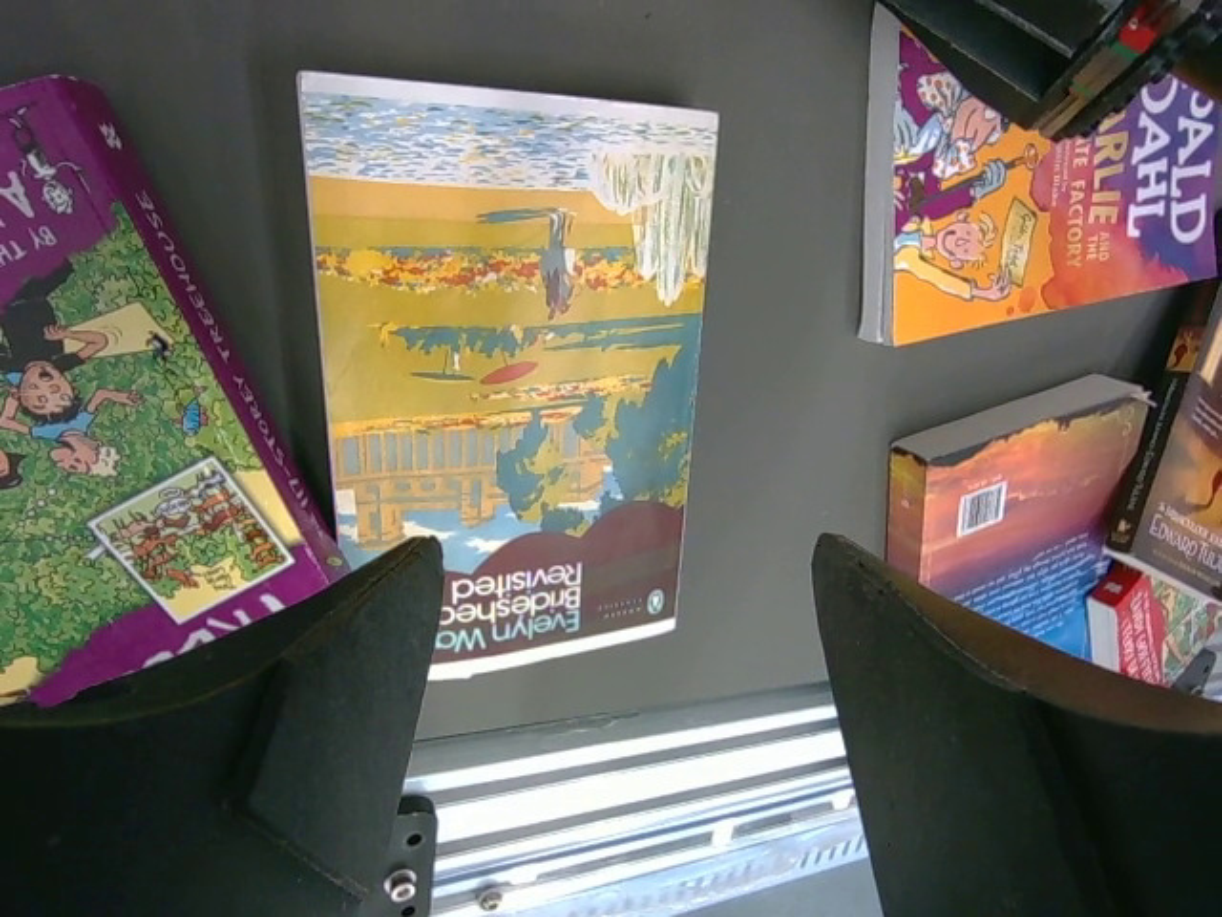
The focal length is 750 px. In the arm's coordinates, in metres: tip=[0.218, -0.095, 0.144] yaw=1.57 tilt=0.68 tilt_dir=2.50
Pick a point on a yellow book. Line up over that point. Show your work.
Yellow book: at (506, 365)
Where the gripper would land: (483, 416)
Error right in the image: about 0.009 m
Error up in the image: about 0.016 m
Image right, in the arm's axes = (cos(yaw), sin(yaw)) = (cos(1.57), sin(1.57)) = (0.001, 1.000)
Image up, in the arm's axes = (-sin(yaw), cos(yaw)) = (-1.000, 0.001)
Move = error right * image right + error up * image up = 0.009 * (0.001, 1.000) + 0.016 * (-1.000, 0.001) = (-0.016, 0.009) m
Goal = tip + move = (0.218, -0.095) + (-0.016, 0.009) = (0.202, -0.086) m
Length of the move = sqrt((-0.016)^2 + 0.009^2) = 0.018 m
Lined up to begin with (within 0.02 m)? 0.018 < 0.02, so yes
